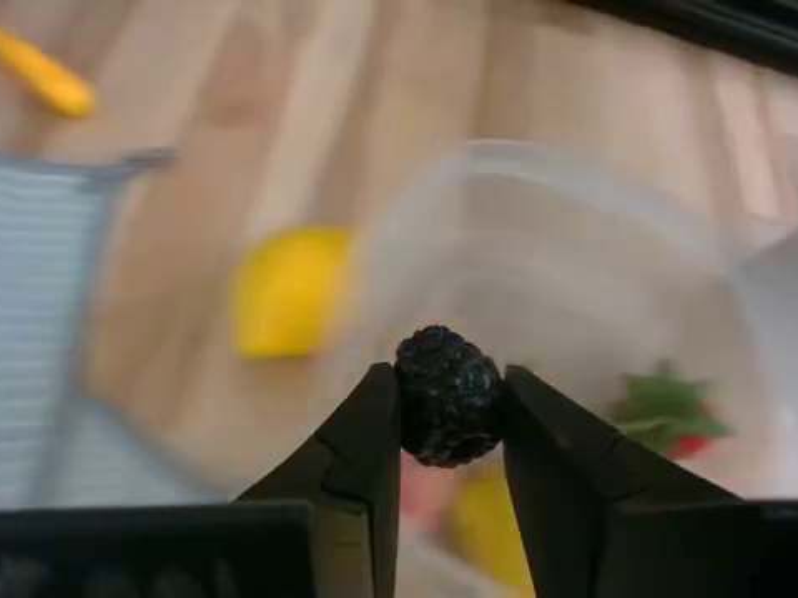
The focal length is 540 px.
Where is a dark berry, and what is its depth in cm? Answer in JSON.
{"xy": [444, 372], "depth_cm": 9.8}
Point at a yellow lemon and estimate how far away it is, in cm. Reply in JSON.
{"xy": [286, 289], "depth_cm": 17.8}
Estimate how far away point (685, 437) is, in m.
0.19
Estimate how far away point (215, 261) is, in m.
0.22
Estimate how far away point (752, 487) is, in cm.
22.7
